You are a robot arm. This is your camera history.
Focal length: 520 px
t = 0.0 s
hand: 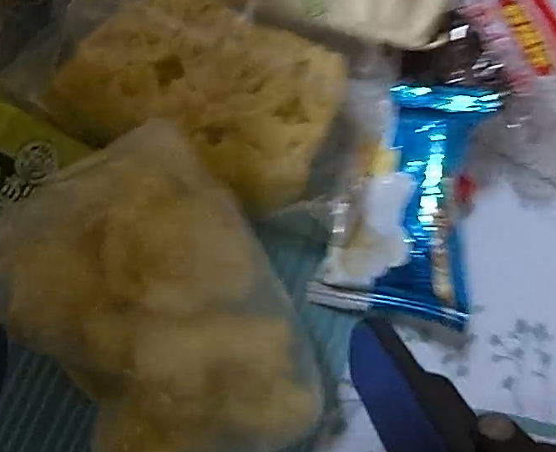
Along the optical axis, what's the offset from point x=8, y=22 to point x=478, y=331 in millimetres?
49mm
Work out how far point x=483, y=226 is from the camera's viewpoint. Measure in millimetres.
202mm
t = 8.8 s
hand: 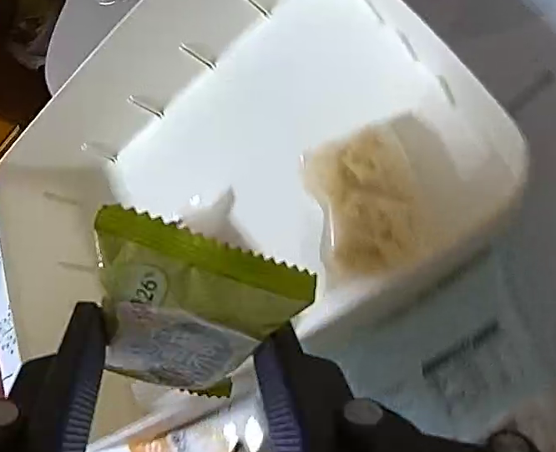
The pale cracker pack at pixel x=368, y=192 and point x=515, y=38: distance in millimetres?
137mm
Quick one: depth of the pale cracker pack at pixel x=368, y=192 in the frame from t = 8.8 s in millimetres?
274mm
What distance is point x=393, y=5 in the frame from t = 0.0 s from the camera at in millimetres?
160mm
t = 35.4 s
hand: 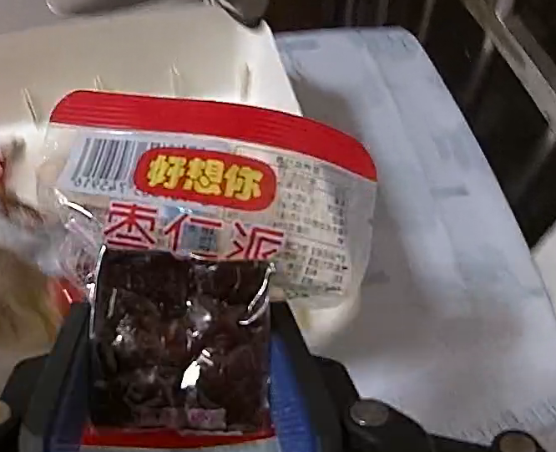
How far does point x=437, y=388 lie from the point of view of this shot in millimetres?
290mm
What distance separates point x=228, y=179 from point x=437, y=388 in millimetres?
236mm
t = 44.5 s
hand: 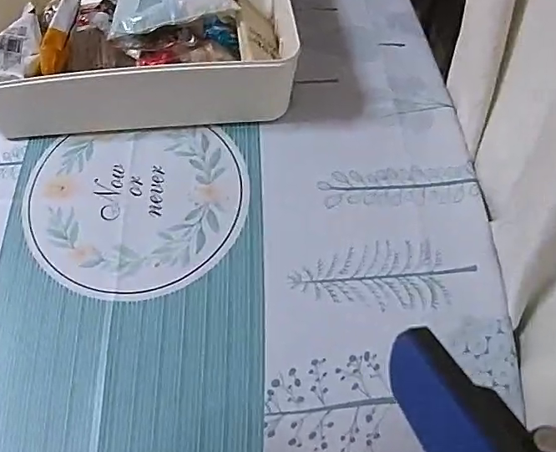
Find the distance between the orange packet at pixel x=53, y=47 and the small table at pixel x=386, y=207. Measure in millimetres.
336mm
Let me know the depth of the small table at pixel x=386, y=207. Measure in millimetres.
444mm
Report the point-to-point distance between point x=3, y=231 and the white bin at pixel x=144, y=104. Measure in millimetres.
178mm
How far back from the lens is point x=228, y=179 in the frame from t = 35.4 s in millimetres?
114mm
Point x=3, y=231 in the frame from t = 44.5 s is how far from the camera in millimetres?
421mm
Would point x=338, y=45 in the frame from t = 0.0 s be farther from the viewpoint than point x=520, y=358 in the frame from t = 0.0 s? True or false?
false
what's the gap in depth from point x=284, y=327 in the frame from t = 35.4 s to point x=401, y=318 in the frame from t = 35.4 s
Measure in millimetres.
205mm
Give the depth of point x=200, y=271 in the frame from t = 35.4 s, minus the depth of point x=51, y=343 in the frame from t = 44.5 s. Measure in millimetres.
-267mm
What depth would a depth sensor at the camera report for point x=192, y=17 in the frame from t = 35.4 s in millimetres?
349mm
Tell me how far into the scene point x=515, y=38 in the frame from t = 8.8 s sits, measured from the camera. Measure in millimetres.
275mm
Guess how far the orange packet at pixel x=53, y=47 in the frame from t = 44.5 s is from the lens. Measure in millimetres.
415mm
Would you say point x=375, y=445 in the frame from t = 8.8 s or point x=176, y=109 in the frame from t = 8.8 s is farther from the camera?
point x=176, y=109 in the frame from t = 8.8 s
